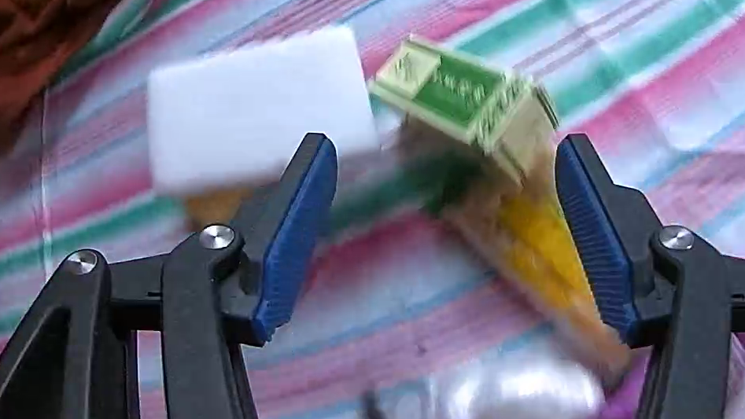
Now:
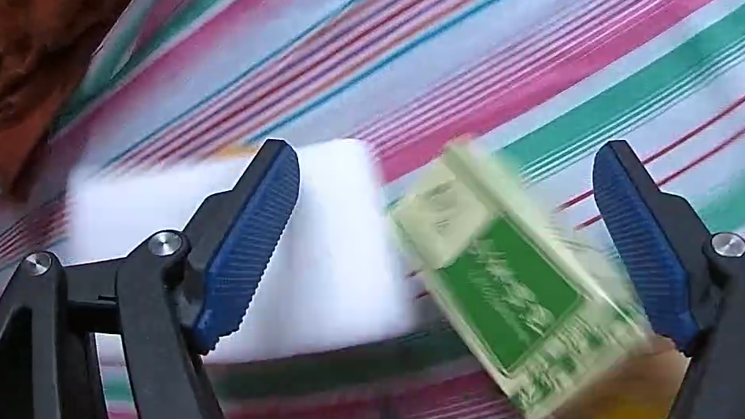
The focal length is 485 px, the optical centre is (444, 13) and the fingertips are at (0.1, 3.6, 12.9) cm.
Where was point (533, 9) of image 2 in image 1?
out of view
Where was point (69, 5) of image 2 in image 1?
out of view
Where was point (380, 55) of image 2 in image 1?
[352, 9]
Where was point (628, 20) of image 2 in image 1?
out of view
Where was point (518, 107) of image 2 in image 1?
[441, 35]
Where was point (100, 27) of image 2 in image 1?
out of view
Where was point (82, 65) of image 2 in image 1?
[92, 27]
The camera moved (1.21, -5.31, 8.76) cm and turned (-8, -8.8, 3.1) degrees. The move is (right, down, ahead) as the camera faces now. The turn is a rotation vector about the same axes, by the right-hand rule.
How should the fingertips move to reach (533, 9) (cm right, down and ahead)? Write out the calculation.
Same point in image 1: out of view, so can't triangulate
Estimated depth ~ 16.0 cm
Right of the camera = (x - centre x) * depth / focal length = (533 - 444) * 16.0 / 485 = 2.9 cm
Down from the camera = (y - centre y) * depth / focal length = (9 - 13) * 16.0 / 485 = -0.1 cm
Offset = (right, down, depth) - fingertips = (2.9, -0.1, 16.0) - (0.1, 3.6, 12.9) = (2.8, -3.7, 3.1) cm
Would closing now pinch that exact spot? no
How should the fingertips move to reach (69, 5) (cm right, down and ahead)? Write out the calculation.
Same point in image 1: out of view, so can't triangulate
Estimated depth ~ 22.0 cm
Right of the camera ~ -21.8 cm
Down from the camera ~ -0.5 cm
Offset = (right, down, depth) - fingertips = (-21.8, -0.5, 22.0) - (0.1, 3.6, 12.9) = (-21.9, -4.1, 9.1) cm
Would closing now pinch that exact spot? no
